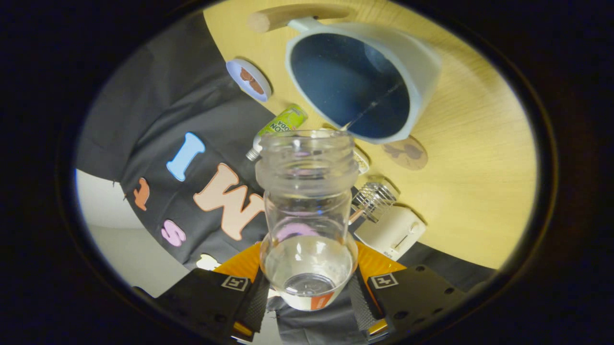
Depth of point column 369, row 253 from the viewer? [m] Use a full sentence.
Point column 369, row 253 is at a depth of 0.104 m.
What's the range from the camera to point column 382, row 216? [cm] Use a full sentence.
The camera is separated from point column 382, row 216 by 38.5 cm.
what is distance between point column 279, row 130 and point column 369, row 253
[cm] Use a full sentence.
The straight-line distance between point column 279, row 130 and point column 369, row 253 is 32.9 cm.
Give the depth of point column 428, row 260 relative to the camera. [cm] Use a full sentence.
The range from the camera to point column 428, row 260 is 45.8 cm.
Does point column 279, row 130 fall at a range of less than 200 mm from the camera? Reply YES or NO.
NO
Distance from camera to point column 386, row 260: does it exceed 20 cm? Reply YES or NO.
NO
